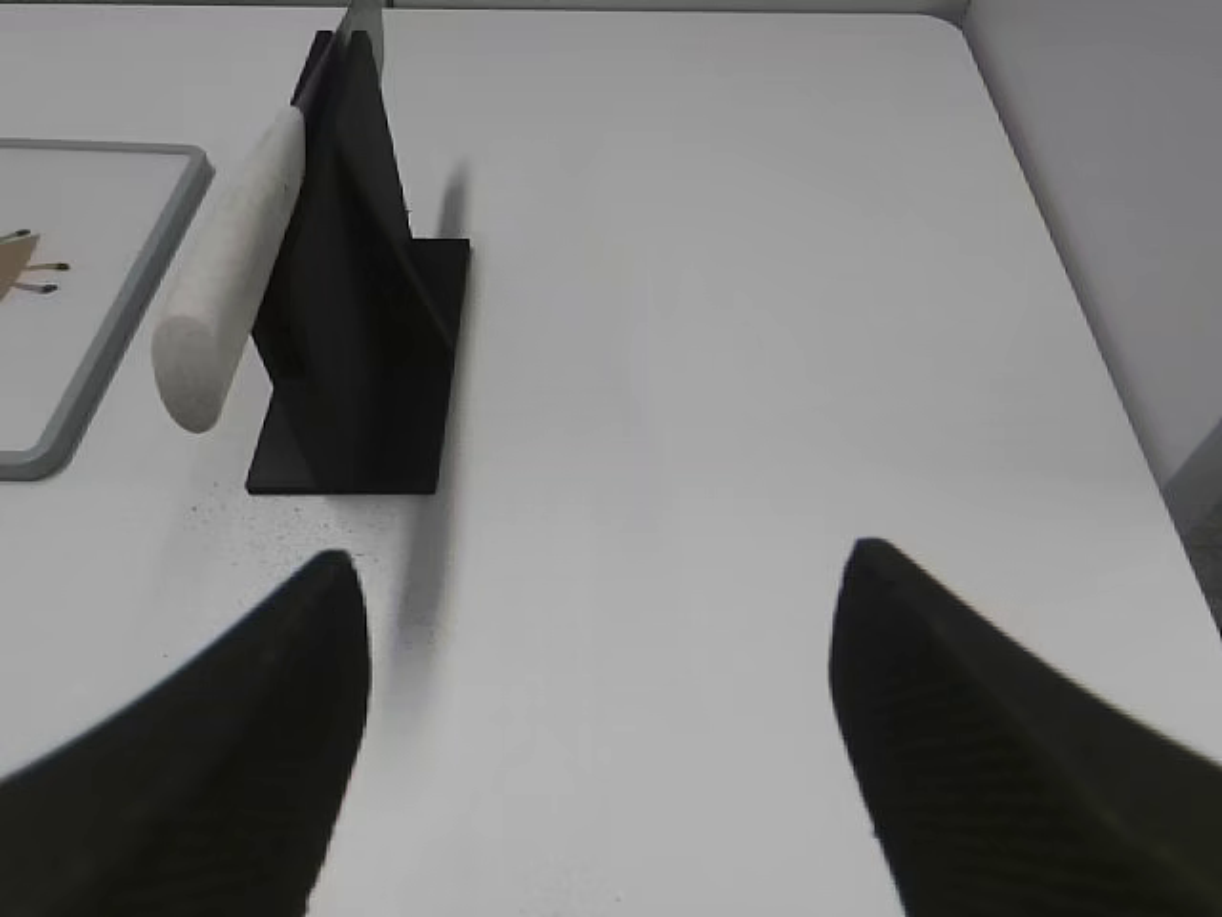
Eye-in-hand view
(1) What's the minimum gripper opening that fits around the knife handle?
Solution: 23 mm wide.
